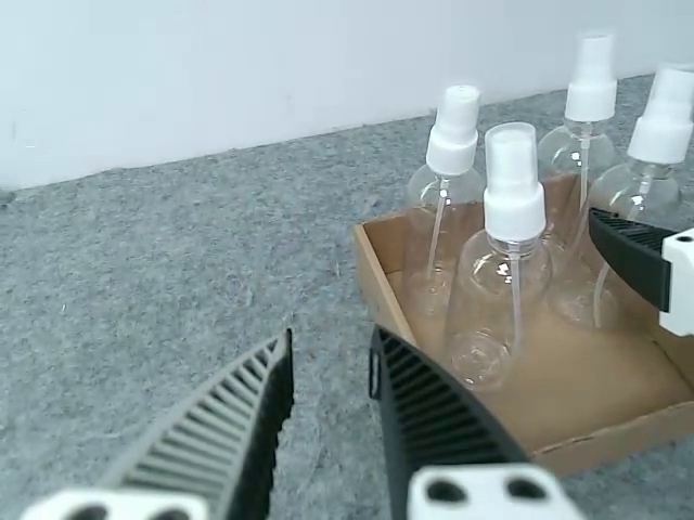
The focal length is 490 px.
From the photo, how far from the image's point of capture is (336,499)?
0.28m

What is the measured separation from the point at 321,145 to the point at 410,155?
0.10 meters

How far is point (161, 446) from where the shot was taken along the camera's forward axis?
8.6 centimetres

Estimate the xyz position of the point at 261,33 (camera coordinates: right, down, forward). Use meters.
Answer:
(-0.082, -0.223, 0.473)

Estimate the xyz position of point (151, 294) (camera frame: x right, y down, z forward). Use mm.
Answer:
(-160, 24, 402)

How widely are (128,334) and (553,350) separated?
31.1 cm

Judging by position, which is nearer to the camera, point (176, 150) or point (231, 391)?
point (231, 391)

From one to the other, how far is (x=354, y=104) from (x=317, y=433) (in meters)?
0.37

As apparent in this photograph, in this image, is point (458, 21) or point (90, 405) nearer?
point (90, 405)

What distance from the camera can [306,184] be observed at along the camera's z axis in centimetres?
48.5

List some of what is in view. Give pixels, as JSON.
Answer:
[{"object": "cardboard box", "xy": [374, 282]}]

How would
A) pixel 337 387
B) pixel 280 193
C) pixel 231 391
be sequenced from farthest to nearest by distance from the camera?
1. pixel 280 193
2. pixel 337 387
3. pixel 231 391

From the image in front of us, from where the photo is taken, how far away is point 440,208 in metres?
0.29

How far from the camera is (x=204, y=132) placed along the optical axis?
53.1 centimetres

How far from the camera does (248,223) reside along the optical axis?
17.78 inches

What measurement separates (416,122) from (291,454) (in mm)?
383

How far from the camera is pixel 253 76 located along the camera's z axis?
1.646 ft

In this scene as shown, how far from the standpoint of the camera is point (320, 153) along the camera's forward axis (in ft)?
1.69
